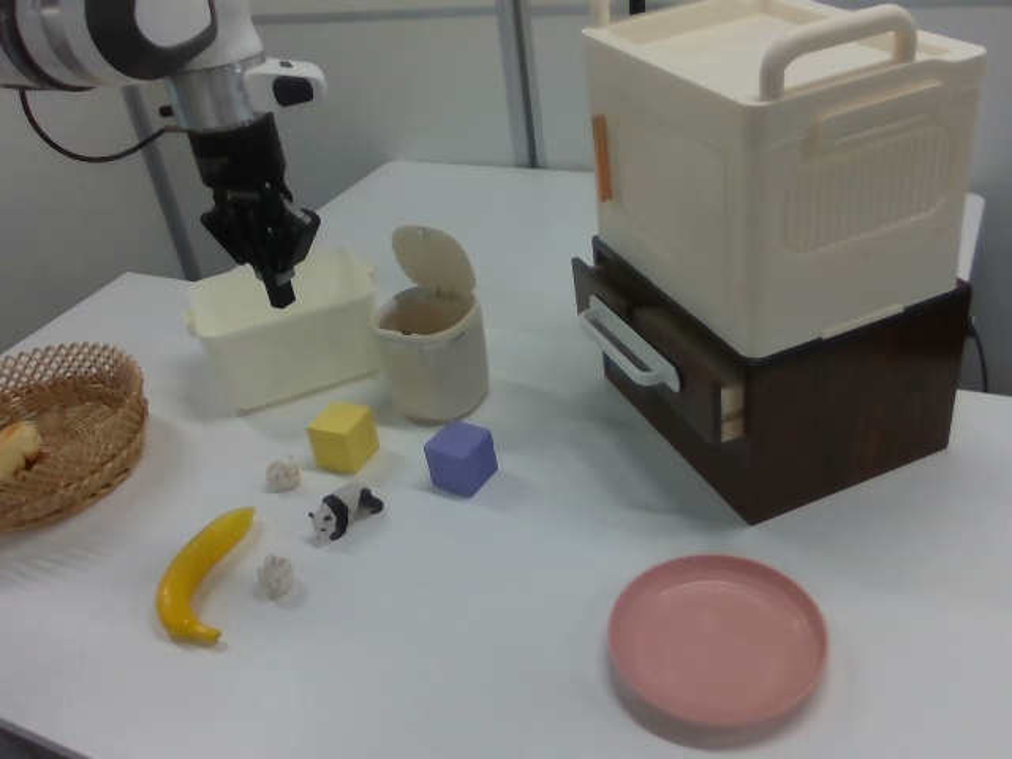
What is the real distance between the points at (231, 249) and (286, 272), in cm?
5.7
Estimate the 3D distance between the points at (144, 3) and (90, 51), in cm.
5.1
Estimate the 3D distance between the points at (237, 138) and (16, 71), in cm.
16.9
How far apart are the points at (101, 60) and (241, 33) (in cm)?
13.2
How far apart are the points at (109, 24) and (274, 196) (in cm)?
20.5
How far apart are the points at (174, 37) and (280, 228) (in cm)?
20.3
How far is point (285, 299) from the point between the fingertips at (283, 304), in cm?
1.6
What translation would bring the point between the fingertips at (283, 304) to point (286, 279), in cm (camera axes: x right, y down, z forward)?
0.7, -2.2, -1.9
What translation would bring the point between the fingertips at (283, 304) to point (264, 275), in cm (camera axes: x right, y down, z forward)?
-1.2, -2.5, -2.4
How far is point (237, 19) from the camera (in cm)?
77.5
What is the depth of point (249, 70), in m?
0.79
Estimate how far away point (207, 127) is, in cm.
80.8
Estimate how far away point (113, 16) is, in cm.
66.9
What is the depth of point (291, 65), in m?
0.82
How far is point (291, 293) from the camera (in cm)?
91.1
